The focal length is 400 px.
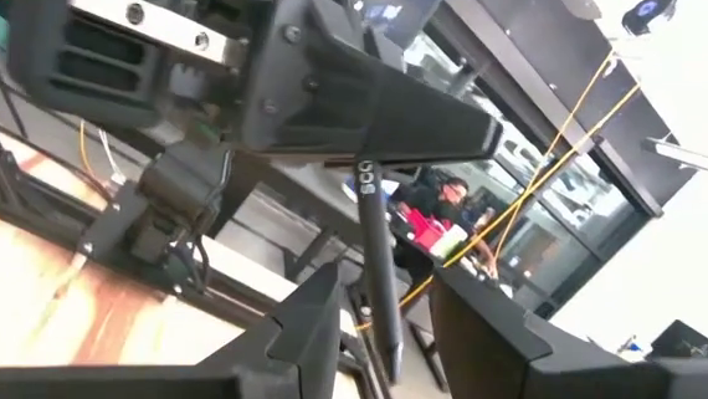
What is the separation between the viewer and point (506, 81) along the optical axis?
3.500 m

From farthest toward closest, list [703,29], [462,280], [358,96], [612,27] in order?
[612,27]
[703,29]
[358,96]
[462,280]

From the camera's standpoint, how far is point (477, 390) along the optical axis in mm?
74

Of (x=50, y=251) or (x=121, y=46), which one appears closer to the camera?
(x=121, y=46)

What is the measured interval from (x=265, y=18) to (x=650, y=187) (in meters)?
4.941

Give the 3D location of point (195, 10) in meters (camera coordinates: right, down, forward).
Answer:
(-0.046, -0.055, 0.118)

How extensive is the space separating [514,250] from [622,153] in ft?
4.544

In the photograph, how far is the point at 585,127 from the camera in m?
3.730

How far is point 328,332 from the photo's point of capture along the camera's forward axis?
0.082 metres

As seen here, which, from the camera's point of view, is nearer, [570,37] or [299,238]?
[299,238]

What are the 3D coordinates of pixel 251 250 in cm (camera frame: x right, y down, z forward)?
(-61.3, 30.5, 239.7)

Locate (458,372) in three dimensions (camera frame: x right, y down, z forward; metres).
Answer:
(0.022, 0.036, 0.083)

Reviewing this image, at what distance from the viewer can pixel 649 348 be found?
2.611m

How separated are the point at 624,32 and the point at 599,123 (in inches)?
30.12

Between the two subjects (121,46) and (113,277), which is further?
(113,277)

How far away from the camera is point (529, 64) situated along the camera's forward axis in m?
3.447

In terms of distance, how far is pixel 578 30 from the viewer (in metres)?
3.381

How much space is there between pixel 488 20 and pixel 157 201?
3443 mm

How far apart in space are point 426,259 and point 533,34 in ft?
7.151

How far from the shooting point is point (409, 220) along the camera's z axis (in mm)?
2566

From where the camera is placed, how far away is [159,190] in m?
0.441

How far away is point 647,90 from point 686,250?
1.580 m

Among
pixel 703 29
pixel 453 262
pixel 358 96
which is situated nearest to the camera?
pixel 358 96
